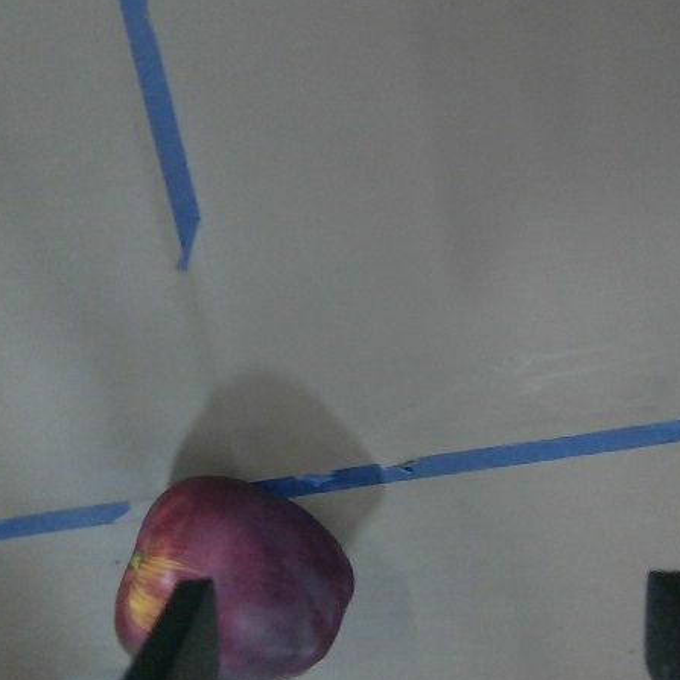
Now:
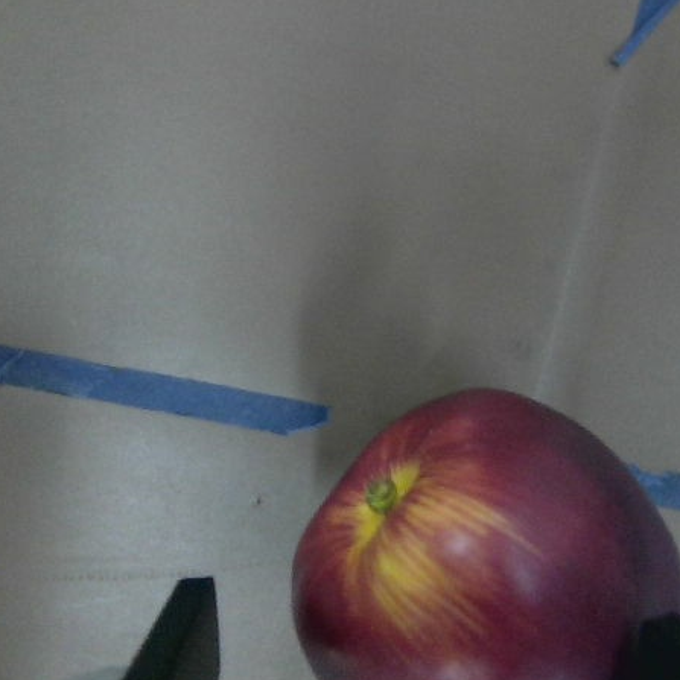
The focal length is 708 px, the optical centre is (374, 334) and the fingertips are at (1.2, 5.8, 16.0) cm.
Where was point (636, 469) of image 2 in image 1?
[313, 475]
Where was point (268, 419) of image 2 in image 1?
[100, 518]
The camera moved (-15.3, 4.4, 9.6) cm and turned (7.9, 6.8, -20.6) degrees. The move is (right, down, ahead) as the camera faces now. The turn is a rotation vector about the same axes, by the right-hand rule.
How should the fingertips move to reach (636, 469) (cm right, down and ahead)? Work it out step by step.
Same point in image 1: (313, 475)
Lens distortion: small
Without the rotation = (313, 475) rotated by (-7.9, -6.8, 20.6) degrees = (158, 534)
Parallax in x = 158 - 636 = -478 px
Pixels from centre = 158 - 374 = -216 px
Depth = (focal length * move right - pixels from centre * move ahead) / parallax = (708 * (-15.3) - (-216) * 9.6) / (-478) = (-10832.4 - (-2073.6)) / (-478) = -8758.8 / (-478) = 18.3 cm
Right of the camera = (x - centre x) * depth / focal length = (636 - 374) * 18.3 / 708 = 6.8 cm
Down from the camera = (y - centre y) * depth / focal length = (469 - 334) * 18.3 / 708 = 3.5 cm
Offset = (right, down, depth) - fingertips = (6.8, 3.5, 18.3) - (1.2, 5.8, 16.0) = (5.6, -2.3, 2.3) cm
Between the fingers? no
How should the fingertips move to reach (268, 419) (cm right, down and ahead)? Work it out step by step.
Same point in image 1: (100, 518)
Lens distortion: small
Without the rotation = (100, 518) rotated by (-7.9, -6.8, 20.6) degrees = (-85, 502)
Parallax in x = -85 - 268 = -353 px
Pixels from centre = -85 - 374 = -459 px
Depth = (focal length * move right - pixels from centre * move ahead) / parallax = (708 * (-15.3) - (-459) * 9.6) / (-353) = (-10832.4 - (-4406.4)) / (-353) = -6426 / (-353) = 18.2 cm
Right of the camera = (x - centre x) * depth / focal length = (268 - 374) * 18.2 / 708 = -2.7 cm
Down from the camera = (y - centre y) * depth / focal length = (419 - 334) * 18.2 / 708 = 2.2 cm
Offset = (right, down, depth) - fingertips = (-2.7, 2.2, 18.2) - (1.2, 5.8, 16.0) = (-3.9, -3.6, 2.2) cm
Between the fingers? no
